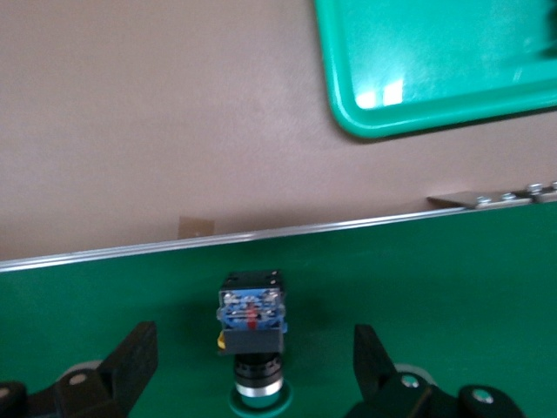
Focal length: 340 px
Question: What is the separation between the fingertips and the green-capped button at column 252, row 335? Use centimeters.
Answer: 0.7 centimeters

